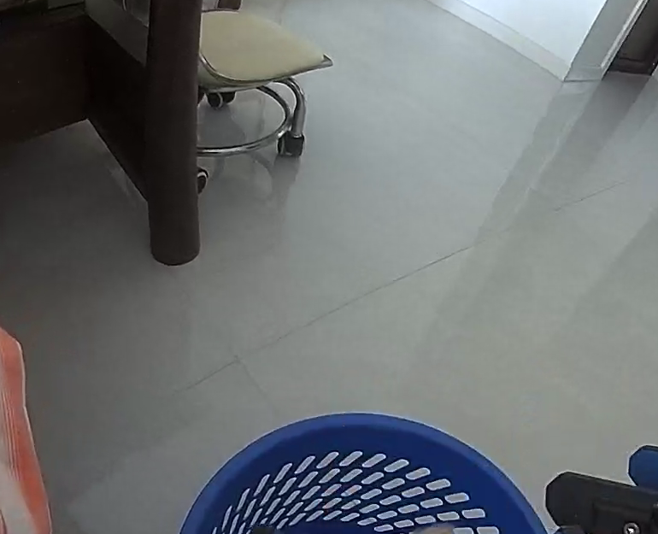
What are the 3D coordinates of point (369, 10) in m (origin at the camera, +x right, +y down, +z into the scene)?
(0.109, -0.959, 1.780)

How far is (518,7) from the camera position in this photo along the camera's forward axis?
1797mm

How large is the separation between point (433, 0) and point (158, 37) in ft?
6.30

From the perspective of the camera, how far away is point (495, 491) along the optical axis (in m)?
0.31

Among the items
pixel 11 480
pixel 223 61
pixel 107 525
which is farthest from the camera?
pixel 223 61

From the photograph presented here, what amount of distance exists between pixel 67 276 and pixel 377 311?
43.8 centimetres

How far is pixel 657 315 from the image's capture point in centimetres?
88.7

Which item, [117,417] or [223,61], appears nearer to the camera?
[117,417]

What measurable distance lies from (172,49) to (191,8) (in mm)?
50

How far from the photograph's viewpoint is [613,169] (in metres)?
1.31

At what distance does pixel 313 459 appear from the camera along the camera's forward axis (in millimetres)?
334

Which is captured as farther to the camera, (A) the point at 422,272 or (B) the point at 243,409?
(A) the point at 422,272

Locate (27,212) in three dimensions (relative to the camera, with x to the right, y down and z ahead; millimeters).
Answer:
(-476, -112, 734)

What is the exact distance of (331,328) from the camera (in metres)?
0.69

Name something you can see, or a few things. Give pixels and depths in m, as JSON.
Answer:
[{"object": "blue basket", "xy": [367, 485], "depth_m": 0.372}, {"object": "glossy white floor", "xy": [424, 213], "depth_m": 0.918}]

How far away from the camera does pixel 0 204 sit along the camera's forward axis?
0.74 meters

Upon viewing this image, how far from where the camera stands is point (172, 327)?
639mm

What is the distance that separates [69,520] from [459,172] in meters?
0.92
